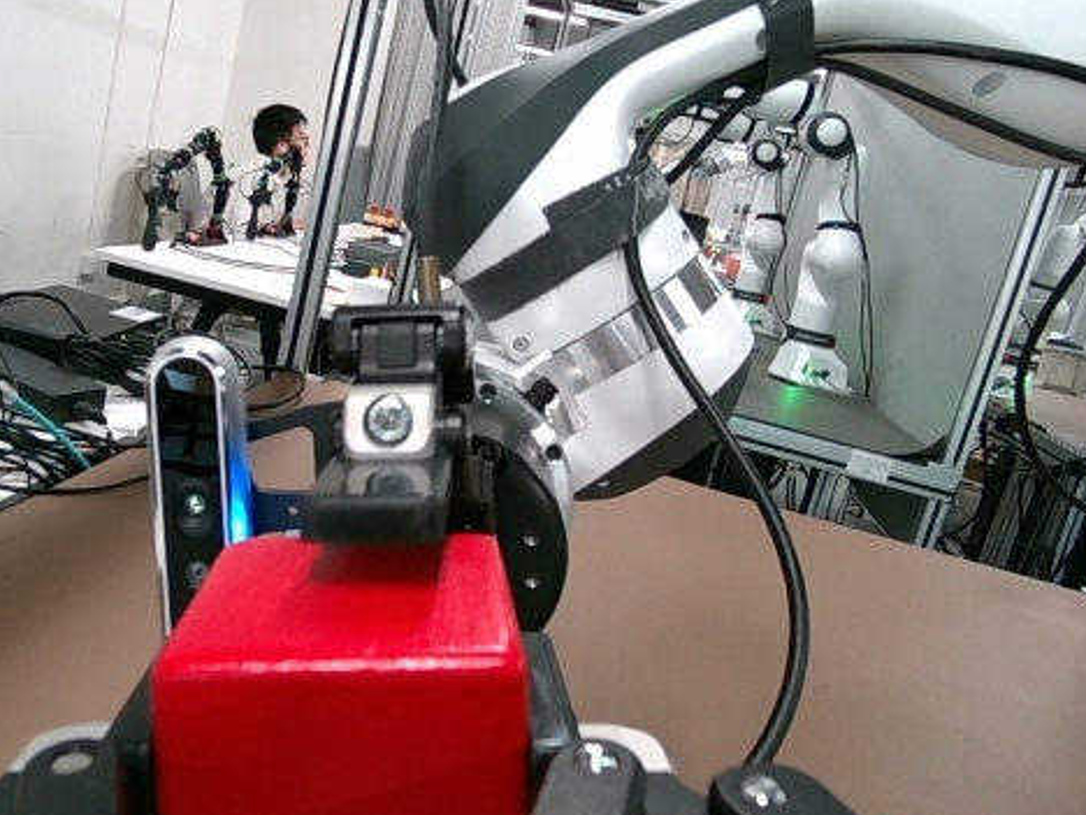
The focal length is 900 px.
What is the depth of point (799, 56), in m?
0.38
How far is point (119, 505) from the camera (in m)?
0.81
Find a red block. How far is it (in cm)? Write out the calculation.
Location: (342, 688)
Opposite edges: (154, 710), (527, 710)
Apparent size = 527 - 154 = 373 px
Actual size ~ 4.5 cm
Depth = focal length * actual size / apparent size = 900 * 4.5 / 373 = 10.9 cm
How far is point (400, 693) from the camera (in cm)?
10.6
